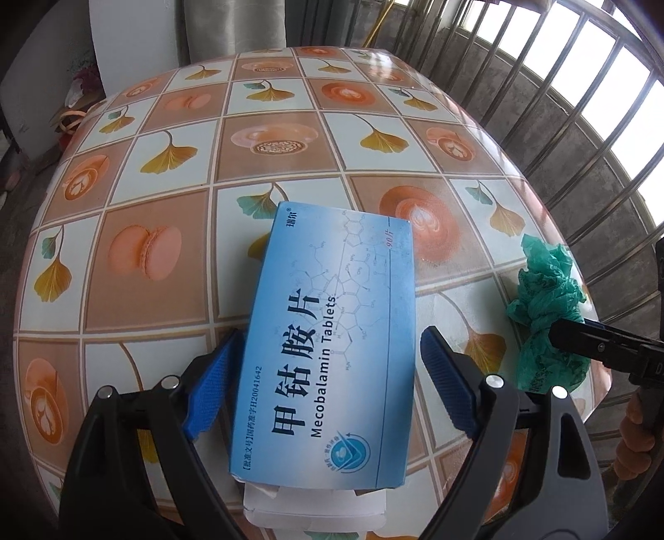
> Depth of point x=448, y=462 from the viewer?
Depth: 10.4 centimetres.
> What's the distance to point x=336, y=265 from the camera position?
11.4 centimetres or so.
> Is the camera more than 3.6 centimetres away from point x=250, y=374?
yes
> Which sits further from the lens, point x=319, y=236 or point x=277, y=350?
Point x=319, y=236 lies farther out.
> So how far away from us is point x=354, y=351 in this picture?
9.8 centimetres, roughly.
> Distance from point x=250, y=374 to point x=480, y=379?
They're about 8.4 centimetres apart.
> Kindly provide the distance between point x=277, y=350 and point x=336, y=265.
Roughly 4.5 centimetres.
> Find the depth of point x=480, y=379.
Its depth is about 7.2 centimetres.
